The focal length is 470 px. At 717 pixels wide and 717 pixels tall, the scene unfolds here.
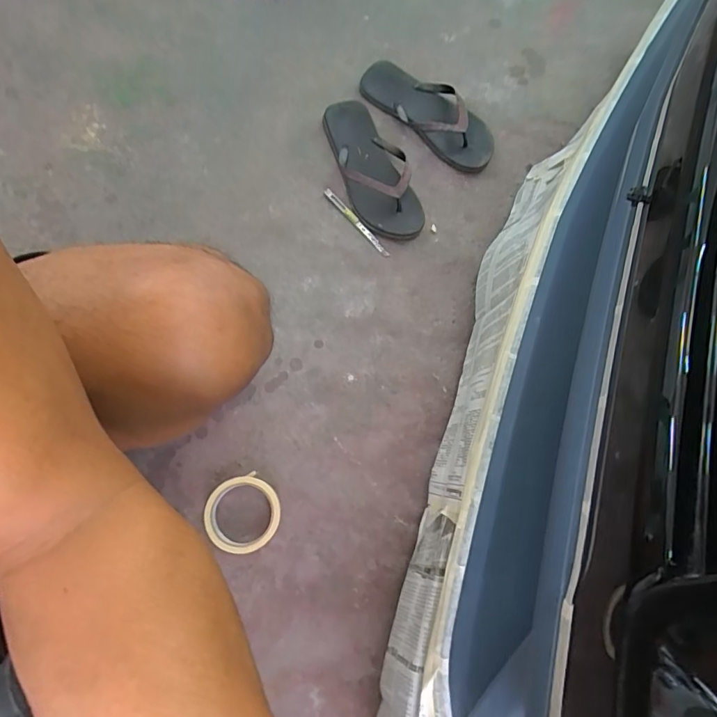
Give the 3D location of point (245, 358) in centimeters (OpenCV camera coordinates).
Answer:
(-7.9, 0.0, 32.9)

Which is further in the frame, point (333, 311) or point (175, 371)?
point (333, 311)

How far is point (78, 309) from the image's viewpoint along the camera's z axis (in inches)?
12.23

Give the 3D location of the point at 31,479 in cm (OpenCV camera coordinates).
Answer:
(-14.2, 5.3, 20.4)

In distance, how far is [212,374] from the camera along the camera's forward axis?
1.034ft

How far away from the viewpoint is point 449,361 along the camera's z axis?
71.2cm

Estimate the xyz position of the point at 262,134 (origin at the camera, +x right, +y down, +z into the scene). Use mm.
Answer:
(-164, -382, 802)

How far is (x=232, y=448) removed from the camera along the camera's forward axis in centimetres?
66.2

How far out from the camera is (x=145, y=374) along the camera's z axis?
30.9 cm

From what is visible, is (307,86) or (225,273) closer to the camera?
(225,273)

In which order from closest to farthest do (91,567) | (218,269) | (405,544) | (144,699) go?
1. (144,699)
2. (91,567)
3. (218,269)
4. (405,544)

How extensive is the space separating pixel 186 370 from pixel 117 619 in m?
0.148

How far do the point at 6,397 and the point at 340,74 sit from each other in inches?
33.28

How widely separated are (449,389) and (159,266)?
0.478 m

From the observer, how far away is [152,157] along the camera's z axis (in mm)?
778

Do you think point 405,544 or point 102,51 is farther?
point 102,51

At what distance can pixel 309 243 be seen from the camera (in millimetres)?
747

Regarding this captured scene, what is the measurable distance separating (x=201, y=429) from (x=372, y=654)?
372mm

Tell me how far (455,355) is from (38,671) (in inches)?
23.61

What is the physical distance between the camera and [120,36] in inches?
33.94

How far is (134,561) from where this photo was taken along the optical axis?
0.729ft

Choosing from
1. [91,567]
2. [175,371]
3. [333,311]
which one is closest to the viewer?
[91,567]

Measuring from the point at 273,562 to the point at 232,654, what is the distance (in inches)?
16.70
